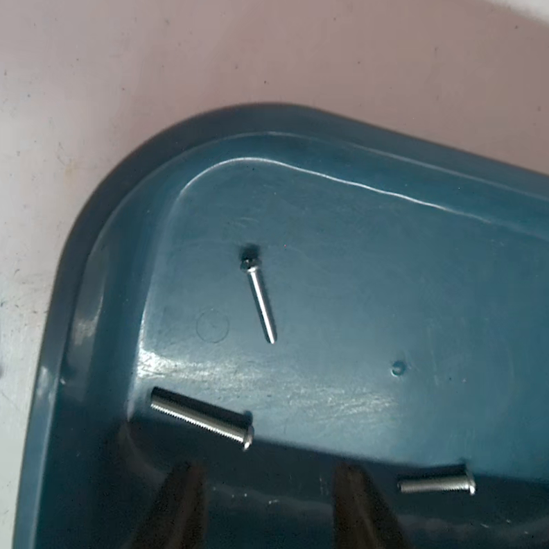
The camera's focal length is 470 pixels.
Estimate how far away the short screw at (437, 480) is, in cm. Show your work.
Real span ~ 3.5 cm
Opposite edges: (398, 480), (474, 481)
Apparent span = sqrt((474 - 398)**2 + (481 - 480)**2) = 76 px
Depth = focal length * real span / apparent span = 470 * 3.5 / 76 = 21.6 cm
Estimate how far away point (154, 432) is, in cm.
18.9
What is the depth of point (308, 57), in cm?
16.2
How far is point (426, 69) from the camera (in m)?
0.168
